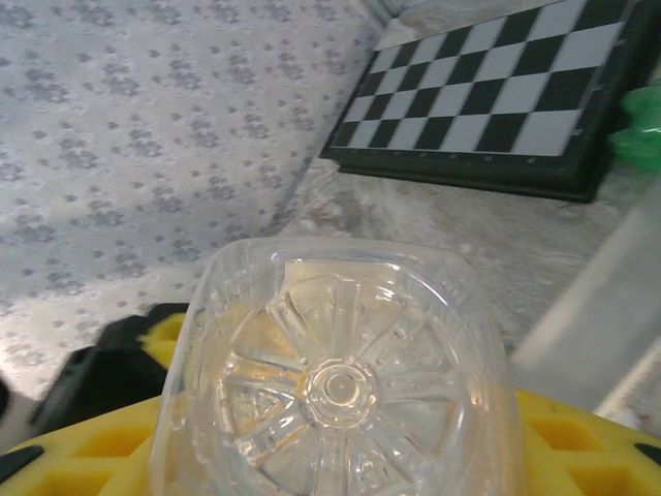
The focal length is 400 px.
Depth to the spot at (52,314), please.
57.1 centimeters
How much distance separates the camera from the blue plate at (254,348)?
blue plate not found
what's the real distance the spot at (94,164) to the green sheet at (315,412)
not in this picture
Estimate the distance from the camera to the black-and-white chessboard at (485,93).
38.5 centimeters
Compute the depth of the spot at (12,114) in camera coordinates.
49.6 centimeters
